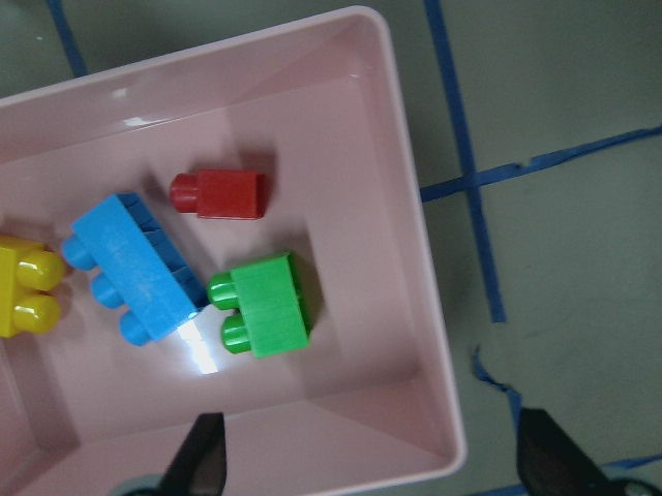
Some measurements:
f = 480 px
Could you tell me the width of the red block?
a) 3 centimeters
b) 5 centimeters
a) 3 centimeters
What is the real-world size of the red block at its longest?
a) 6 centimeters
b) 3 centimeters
a) 6 centimeters
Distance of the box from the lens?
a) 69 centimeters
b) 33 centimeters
b) 33 centimeters
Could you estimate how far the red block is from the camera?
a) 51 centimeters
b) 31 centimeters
b) 31 centimeters
